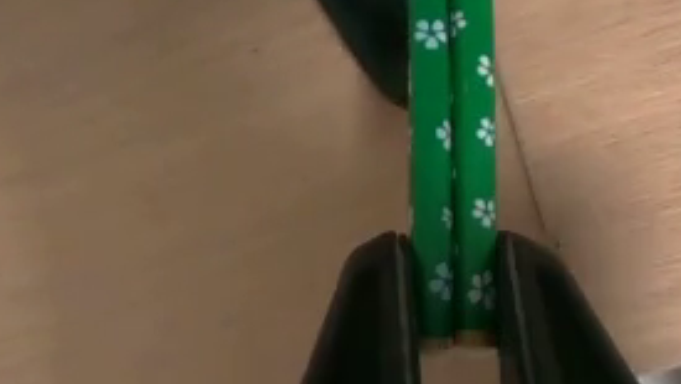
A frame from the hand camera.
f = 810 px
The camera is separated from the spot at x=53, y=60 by 18.1 cm.
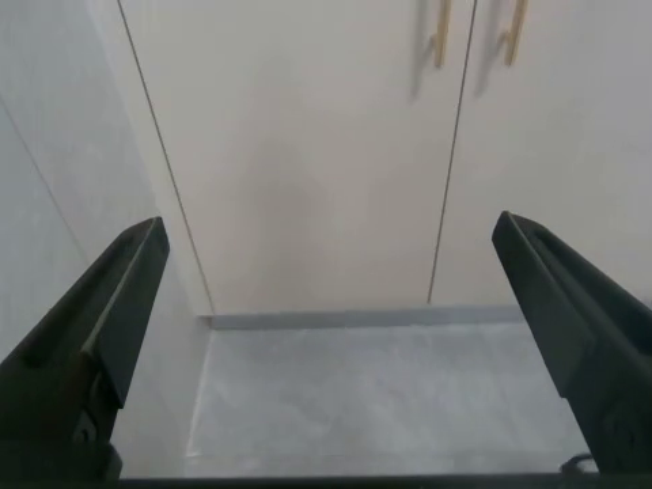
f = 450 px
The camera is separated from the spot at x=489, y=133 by 61.3 cm.
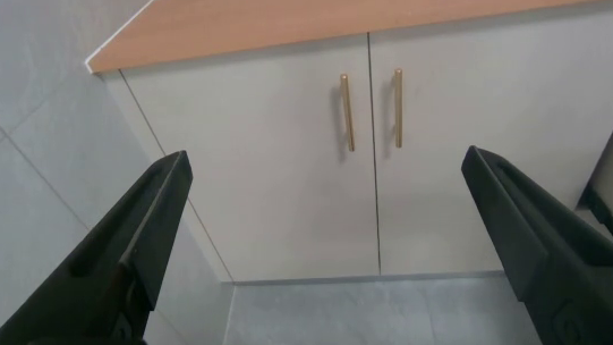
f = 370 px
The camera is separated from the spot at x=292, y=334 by 98.9 cm.
